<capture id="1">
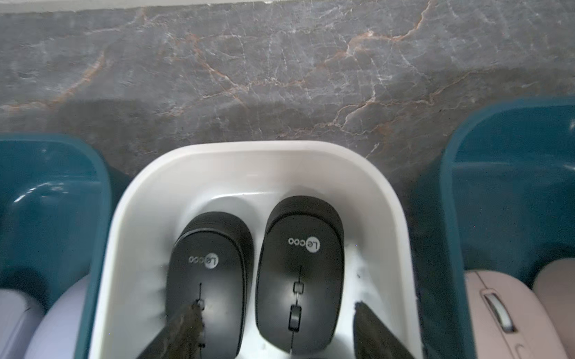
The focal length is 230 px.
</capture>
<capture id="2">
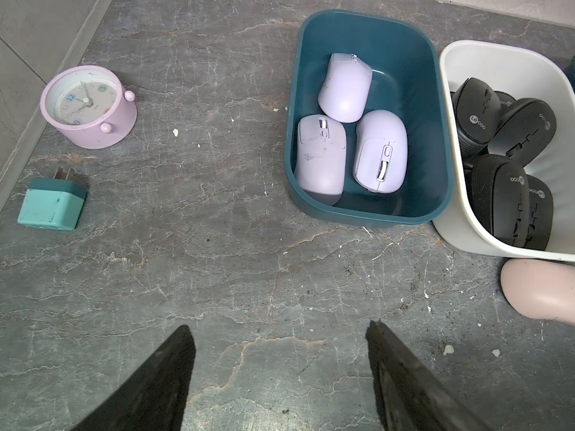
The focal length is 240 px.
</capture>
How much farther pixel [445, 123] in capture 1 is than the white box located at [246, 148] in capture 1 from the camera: 63 millimeters.
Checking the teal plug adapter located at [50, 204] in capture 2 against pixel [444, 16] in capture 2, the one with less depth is the teal plug adapter located at [50, 204] in capture 2.
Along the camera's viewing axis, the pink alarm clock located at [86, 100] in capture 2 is 261 millimeters out.
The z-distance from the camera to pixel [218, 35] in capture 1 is 236 millimeters.
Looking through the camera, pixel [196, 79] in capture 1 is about 225 millimeters away.
